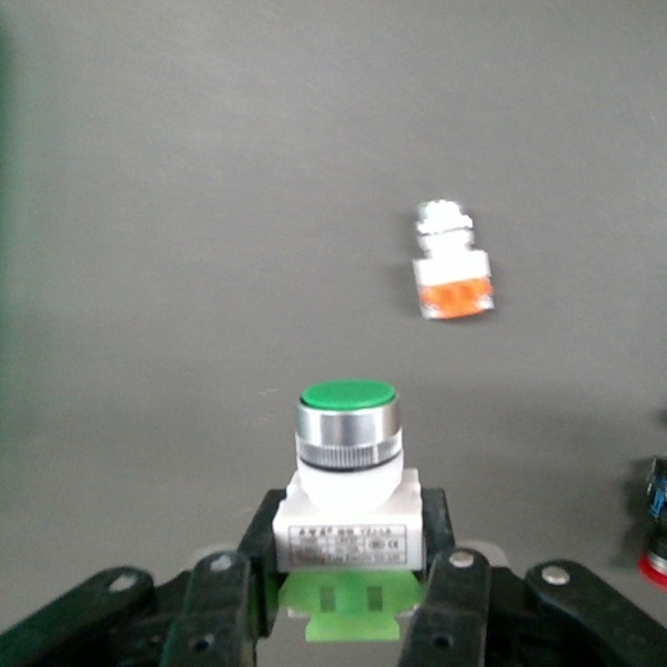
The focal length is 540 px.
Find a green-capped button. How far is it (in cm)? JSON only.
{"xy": [338, 395], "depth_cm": 14.2}
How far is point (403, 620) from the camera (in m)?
0.318
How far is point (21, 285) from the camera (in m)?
0.334
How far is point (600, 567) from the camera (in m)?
0.359
